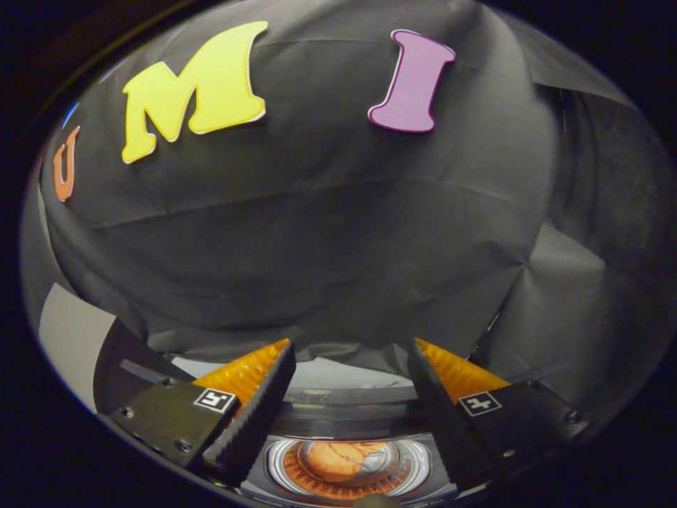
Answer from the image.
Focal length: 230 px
Tell me the distance from the viewpoint to the spot at pixel (x=189, y=323).
1. 65.7 centimeters
2. 16.7 centimeters
3. 130.2 centimeters
4. 33.1 centimeters

1

Tell me the distance from the viewpoint to the spot at pixel (x=303, y=159).
1. 35.0 centimeters
2. 74.8 centimeters

1

Tell me the distance from the viewpoint to the spot at pixel (x=410, y=238).
1. 93.8 centimeters
2. 46.5 centimeters
3. 66.1 centimeters
4. 133.2 centimeters

2

Tell me the distance from the viewpoint to the spot at pixel (x=319, y=146).
1. 11.7 centimeters
2. 19.8 centimeters
3. 6.9 centimeters
4. 33.7 centimeters

4

Tell me the distance from the viewpoint to the spot at pixel (x=192, y=150).
1. 30.3 centimeters
2. 7.5 centimeters
3. 3.8 centimeters
4. 15.1 centimeters

1

